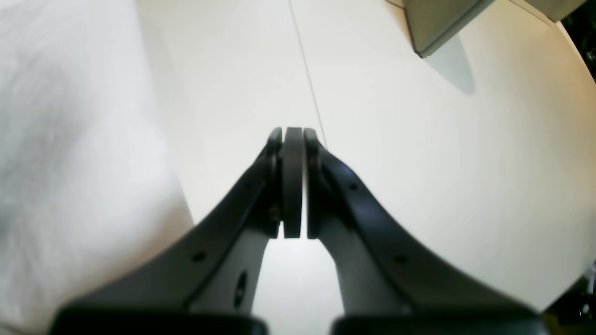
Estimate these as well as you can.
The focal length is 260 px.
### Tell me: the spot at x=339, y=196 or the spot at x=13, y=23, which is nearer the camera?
the spot at x=339, y=196

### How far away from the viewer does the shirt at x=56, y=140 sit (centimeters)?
about 16.9 cm

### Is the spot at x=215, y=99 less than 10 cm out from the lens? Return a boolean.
false

